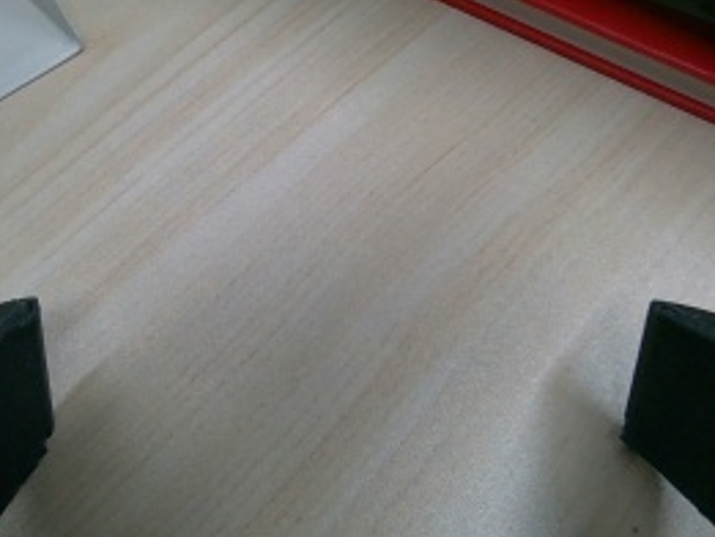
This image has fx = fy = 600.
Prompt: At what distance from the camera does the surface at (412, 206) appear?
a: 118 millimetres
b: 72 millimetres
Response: a

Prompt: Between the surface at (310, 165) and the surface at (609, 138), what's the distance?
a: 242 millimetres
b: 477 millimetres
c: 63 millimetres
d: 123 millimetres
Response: c

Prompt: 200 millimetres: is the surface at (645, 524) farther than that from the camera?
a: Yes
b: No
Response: b

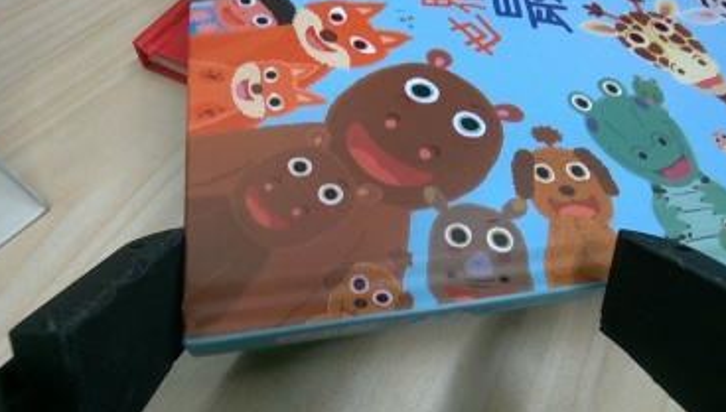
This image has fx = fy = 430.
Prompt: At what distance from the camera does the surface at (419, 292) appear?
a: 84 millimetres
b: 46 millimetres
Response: a

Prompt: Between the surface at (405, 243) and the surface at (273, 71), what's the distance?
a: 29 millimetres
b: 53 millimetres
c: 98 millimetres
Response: b

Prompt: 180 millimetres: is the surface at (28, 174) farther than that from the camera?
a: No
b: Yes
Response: a

